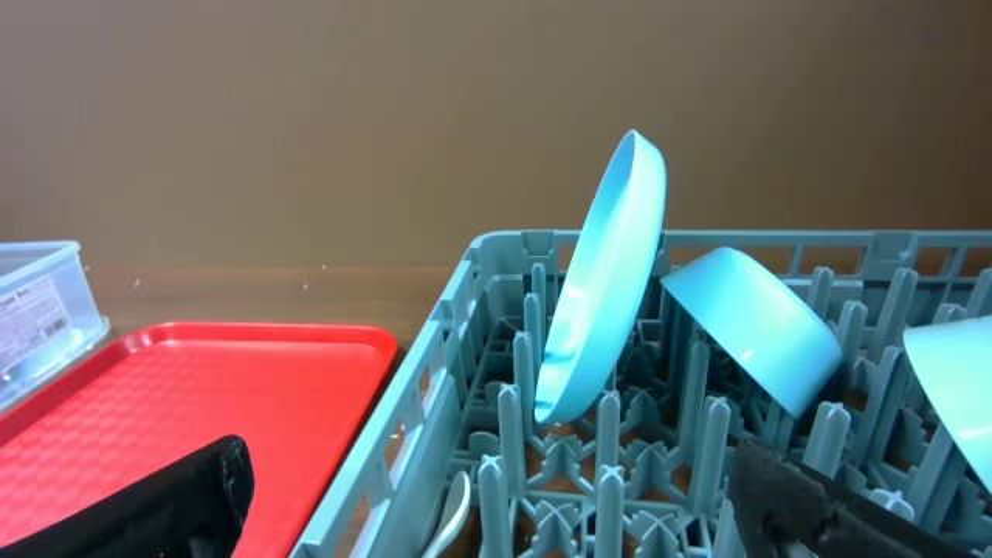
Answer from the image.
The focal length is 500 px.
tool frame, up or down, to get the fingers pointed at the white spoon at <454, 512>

Down.

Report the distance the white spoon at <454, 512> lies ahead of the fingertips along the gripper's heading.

Roughly 5.1 in.

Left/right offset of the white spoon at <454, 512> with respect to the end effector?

0.8 in left.

